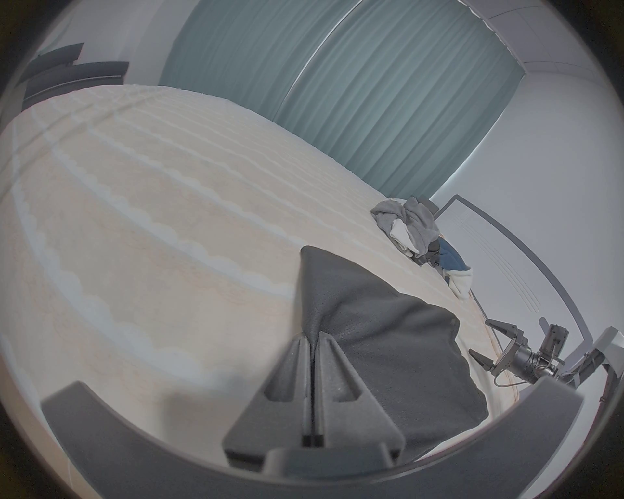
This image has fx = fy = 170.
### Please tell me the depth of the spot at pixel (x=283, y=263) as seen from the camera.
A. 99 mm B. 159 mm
B

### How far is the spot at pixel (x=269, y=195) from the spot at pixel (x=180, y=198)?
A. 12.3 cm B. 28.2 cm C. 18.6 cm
A

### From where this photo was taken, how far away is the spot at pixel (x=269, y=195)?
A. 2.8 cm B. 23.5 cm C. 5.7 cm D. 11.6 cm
B

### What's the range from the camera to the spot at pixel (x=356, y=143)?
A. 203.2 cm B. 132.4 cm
B

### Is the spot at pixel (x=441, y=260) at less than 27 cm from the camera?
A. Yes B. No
B

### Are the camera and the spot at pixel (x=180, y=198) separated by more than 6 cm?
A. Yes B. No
A

